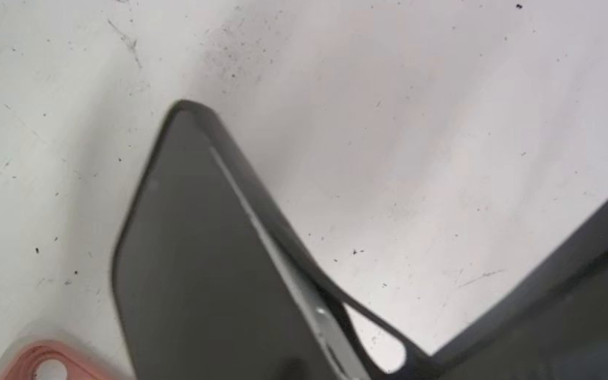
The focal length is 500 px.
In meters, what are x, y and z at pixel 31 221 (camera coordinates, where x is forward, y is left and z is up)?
(0.230, 0.128, -0.015)

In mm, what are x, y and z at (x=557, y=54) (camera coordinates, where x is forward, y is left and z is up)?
(308, -146, 70)

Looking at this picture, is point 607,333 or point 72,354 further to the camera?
point 72,354

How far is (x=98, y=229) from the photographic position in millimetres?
234

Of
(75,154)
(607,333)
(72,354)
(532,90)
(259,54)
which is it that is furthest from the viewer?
(532,90)

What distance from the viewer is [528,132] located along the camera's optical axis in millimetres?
291

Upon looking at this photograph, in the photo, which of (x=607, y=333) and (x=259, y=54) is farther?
(x=259, y=54)

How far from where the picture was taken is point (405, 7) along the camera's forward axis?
0.976ft

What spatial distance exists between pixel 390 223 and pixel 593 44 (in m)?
0.165

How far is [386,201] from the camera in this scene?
0.264 m

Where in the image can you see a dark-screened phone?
(245, 344)

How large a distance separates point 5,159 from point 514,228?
259 mm

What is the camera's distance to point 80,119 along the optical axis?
0.812 ft

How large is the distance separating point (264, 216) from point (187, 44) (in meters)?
0.176

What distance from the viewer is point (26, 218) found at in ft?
0.754

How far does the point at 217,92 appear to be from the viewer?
26.4cm

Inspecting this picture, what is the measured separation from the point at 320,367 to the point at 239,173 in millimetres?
54

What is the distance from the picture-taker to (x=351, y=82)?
0.279 m
